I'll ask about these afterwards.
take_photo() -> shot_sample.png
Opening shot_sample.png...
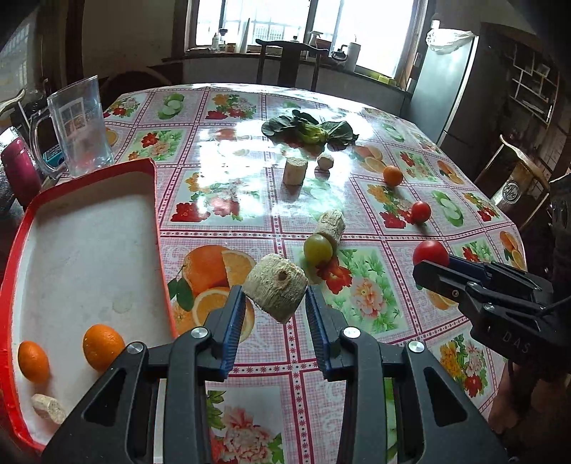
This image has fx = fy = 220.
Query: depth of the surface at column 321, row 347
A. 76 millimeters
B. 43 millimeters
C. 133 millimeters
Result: A
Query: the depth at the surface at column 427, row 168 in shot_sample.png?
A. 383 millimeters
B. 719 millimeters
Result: A
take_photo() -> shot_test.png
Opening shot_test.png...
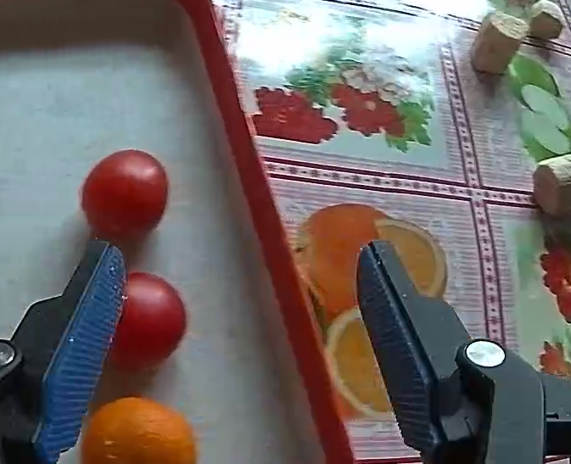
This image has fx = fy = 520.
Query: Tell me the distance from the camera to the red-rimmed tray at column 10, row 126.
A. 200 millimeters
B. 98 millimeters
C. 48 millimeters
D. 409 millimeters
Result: A
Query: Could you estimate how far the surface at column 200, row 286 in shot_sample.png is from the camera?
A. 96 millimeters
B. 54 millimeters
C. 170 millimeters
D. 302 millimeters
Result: C
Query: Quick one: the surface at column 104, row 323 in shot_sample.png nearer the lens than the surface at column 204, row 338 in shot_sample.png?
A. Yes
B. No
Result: B
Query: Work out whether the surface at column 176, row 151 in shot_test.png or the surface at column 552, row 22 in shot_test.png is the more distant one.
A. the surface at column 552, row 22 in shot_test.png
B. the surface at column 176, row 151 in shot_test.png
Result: A
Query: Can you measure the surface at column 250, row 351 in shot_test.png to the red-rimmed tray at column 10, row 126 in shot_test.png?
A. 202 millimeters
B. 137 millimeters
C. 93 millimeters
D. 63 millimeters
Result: B
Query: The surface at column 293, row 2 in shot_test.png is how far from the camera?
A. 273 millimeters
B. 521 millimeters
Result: A
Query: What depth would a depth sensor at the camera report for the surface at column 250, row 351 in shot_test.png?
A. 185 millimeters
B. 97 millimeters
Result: A
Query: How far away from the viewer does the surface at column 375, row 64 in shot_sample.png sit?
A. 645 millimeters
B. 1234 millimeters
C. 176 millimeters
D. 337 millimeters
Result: B
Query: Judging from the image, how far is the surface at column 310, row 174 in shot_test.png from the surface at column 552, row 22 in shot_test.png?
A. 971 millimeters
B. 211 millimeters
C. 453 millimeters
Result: B
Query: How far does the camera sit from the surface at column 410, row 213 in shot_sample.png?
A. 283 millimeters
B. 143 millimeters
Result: A
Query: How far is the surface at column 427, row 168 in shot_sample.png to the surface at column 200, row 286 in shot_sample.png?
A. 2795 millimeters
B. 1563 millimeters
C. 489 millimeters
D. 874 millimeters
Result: C
